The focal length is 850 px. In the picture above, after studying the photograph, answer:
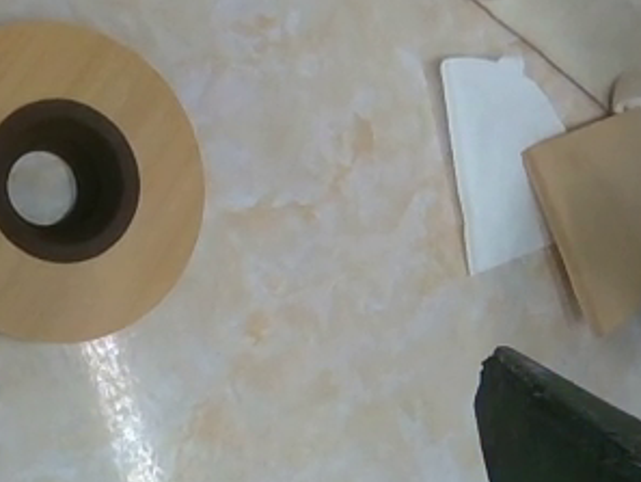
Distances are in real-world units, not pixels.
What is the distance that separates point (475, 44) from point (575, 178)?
100 millimetres

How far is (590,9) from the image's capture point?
19.31 inches

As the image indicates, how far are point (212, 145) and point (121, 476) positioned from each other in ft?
0.483

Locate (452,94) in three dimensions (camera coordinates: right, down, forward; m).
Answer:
(0.068, -0.077, 0.459)

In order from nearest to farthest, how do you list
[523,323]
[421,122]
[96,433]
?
[96,433] → [421,122] → [523,323]

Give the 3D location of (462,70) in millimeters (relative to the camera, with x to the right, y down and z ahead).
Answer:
(75, -92, 468)

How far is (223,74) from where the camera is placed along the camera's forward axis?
37.9 cm

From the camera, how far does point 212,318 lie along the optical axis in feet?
1.208

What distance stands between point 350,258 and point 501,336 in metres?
0.113

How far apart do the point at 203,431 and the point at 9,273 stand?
11.8cm

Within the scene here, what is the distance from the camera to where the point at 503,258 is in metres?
0.480

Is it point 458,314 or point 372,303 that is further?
point 458,314

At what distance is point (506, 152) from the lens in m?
0.484

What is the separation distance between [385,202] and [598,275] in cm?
16.4

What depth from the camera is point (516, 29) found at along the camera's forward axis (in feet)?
1.619

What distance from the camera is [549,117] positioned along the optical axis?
50.8 cm

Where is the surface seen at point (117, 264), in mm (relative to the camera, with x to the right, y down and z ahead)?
(-77, 9, 315)

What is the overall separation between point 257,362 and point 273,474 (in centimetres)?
5.2

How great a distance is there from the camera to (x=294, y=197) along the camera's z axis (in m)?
0.399

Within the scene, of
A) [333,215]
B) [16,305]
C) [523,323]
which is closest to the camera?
[16,305]

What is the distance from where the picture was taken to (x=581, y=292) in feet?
1.669

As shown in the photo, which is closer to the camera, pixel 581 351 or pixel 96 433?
pixel 96 433

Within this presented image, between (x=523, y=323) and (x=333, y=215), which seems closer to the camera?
(x=333, y=215)
